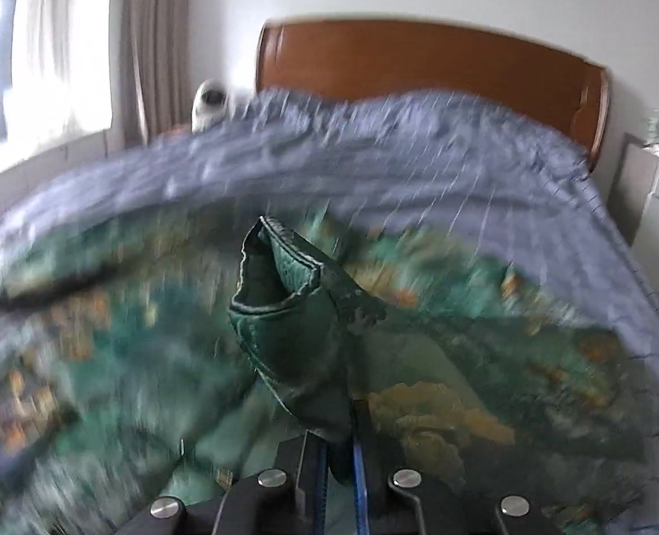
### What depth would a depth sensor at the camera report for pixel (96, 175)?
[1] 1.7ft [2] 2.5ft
2

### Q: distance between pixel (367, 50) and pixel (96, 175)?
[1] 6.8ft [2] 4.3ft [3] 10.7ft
2

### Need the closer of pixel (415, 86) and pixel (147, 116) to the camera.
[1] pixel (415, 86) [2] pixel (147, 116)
1

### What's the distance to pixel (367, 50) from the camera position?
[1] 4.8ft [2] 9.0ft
1

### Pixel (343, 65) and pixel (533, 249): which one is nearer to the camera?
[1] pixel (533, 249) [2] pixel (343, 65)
1

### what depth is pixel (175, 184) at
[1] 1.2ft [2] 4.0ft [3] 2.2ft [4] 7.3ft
3

